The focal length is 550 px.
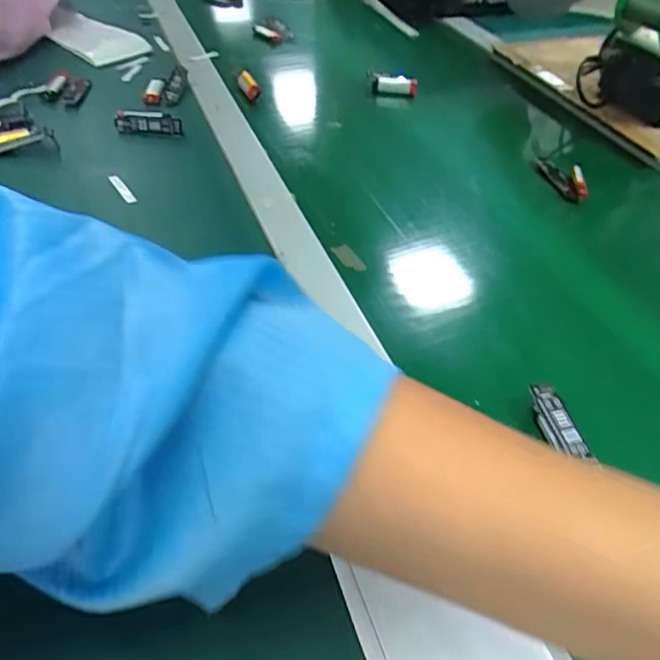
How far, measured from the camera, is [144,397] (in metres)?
0.165

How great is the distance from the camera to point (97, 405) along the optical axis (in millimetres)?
158

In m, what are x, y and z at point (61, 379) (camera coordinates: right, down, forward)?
(-0.074, 0.014, 0.154)

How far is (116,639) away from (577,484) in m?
0.269

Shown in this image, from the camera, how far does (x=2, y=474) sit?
0.152 meters

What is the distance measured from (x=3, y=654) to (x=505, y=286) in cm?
90.6

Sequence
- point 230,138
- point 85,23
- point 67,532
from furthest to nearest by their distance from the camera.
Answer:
point 85,23, point 230,138, point 67,532

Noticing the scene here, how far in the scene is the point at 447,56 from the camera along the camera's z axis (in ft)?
2.981

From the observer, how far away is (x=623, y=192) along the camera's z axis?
2.351ft

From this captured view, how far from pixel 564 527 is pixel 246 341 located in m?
0.107

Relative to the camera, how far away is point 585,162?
2.329 ft

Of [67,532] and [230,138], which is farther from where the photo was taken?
[230,138]

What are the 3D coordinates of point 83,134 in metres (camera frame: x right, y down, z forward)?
(-0.271, -0.214, 0.608)

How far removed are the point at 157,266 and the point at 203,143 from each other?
44.2 centimetres

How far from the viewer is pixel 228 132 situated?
73.8 centimetres

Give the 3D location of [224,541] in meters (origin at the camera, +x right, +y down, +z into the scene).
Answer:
(-0.034, 0.067, 0.177)

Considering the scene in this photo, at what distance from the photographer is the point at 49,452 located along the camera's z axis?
0.154m

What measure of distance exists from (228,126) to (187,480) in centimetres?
64.5

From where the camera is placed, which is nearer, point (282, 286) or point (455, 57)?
point (282, 286)

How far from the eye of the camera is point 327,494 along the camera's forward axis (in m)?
0.169

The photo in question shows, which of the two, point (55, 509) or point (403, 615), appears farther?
point (403, 615)

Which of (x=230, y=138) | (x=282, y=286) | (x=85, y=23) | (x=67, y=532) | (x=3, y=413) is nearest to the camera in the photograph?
(x=3, y=413)

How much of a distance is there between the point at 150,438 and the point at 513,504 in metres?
0.106
